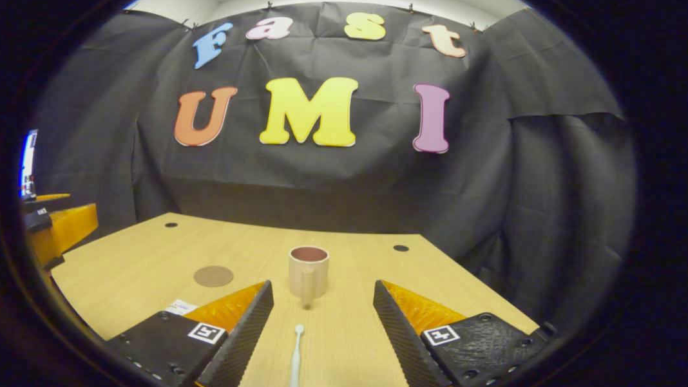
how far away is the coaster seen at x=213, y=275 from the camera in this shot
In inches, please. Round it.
Approx. 14 in.

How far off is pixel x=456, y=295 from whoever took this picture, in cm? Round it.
Approx. 36 cm.

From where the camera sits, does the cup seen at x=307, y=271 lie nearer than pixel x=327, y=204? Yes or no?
Yes.

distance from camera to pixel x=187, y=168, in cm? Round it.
Approx. 67 cm.

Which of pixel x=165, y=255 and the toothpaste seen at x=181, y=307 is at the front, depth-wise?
The toothpaste seen at x=181, y=307.

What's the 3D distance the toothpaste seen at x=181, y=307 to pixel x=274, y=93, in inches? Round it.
Approx. 32 in.

